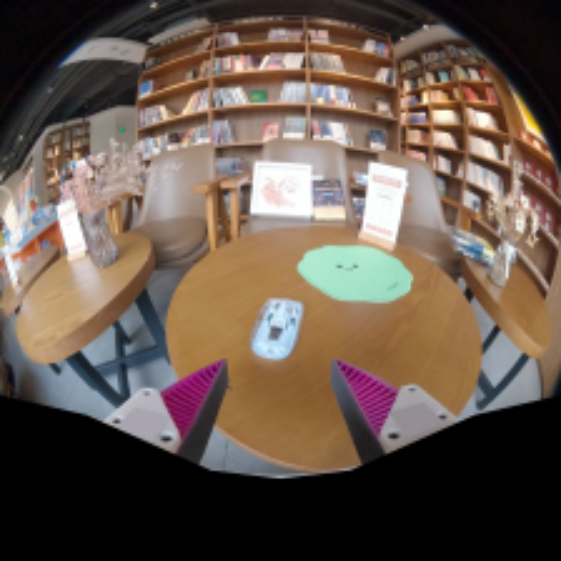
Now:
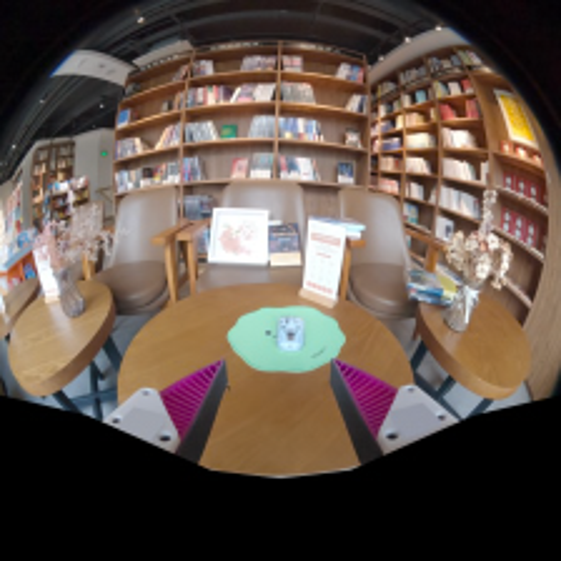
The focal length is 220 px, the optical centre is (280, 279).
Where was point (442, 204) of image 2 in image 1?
[469, 178]
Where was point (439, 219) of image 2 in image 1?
[466, 193]
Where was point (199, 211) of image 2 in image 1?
[231, 172]
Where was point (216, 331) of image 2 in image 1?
[284, 265]
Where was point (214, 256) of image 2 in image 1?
[256, 208]
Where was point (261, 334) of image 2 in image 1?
[333, 267]
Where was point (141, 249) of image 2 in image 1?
[175, 205]
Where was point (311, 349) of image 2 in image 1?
[385, 282]
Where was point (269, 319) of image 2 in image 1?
[337, 255]
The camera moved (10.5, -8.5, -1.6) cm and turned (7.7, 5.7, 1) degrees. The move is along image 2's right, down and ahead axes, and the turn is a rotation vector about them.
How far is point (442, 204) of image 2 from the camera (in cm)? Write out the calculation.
Same point in image 1: (469, 178)
Lens distortion: too large to triangulate
Depth by eye ≈ 188.3 cm
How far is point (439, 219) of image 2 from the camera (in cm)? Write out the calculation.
Same point in image 1: (466, 193)
Lens distortion: too large to triangulate
Depth by eye ≈ 196.4 cm
